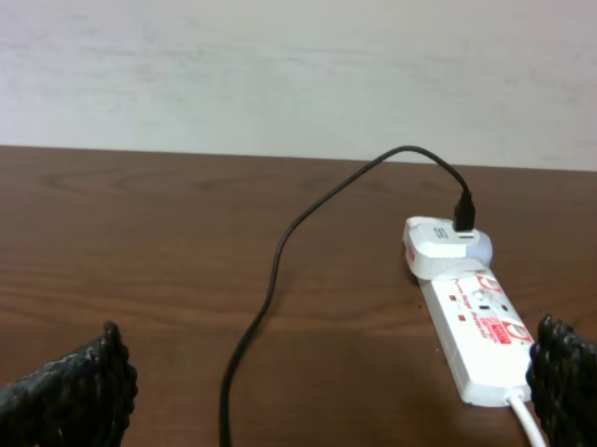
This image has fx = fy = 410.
larger camera distance point (193, 223) or point (576, 168)	point (576, 168)
d(point (566, 290), point (227, 270))	316 millimeters
point (213, 199) or point (566, 290) farther away	point (213, 199)
measured depth of point (475, 264)	337 millimeters
farther of point (227, 270) and point (560, 65)	point (560, 65)
